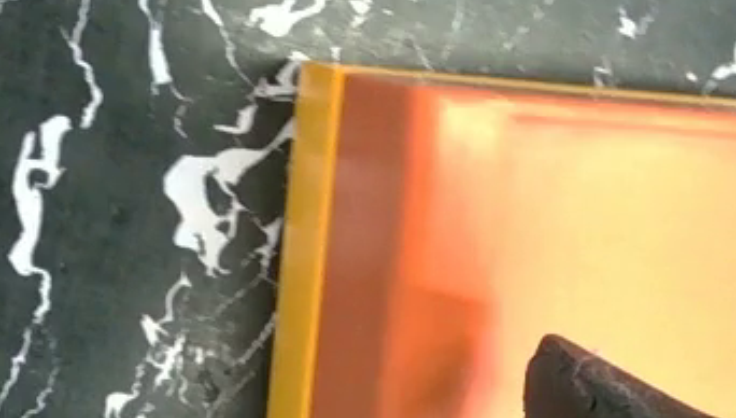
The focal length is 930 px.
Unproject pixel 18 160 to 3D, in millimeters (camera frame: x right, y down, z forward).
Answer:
(-109, -15, 281)

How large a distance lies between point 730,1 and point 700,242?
17.7cm

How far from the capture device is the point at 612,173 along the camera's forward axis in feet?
0.533

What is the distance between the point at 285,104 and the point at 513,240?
0.148 metres

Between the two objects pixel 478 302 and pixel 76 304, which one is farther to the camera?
pixel 76 304

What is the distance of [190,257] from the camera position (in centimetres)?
29.7

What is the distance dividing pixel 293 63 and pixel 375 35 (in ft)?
0.089

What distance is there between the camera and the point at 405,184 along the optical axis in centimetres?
15.8

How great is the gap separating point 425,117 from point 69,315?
0.592 ft

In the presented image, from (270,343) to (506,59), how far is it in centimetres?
12.0

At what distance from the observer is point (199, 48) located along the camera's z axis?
28.6 centimetres

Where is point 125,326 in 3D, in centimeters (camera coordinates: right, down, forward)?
(-7.9, 3.8, 29.7)

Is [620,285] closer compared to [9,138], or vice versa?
[620,285]

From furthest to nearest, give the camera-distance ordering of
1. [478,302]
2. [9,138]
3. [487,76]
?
1. [487,76]
2. [9,138]
3. [478,302]

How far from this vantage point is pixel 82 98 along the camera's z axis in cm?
28.1

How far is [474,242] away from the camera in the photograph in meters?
0.160

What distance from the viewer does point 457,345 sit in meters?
0.163

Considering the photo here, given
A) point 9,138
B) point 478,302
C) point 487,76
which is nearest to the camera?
point 478,302

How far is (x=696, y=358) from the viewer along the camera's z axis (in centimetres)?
17.3

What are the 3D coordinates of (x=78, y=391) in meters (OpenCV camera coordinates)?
(-0.096, 0.060, 0.298)

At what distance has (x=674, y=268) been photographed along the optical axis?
0.552ft

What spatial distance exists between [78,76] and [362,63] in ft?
0.291
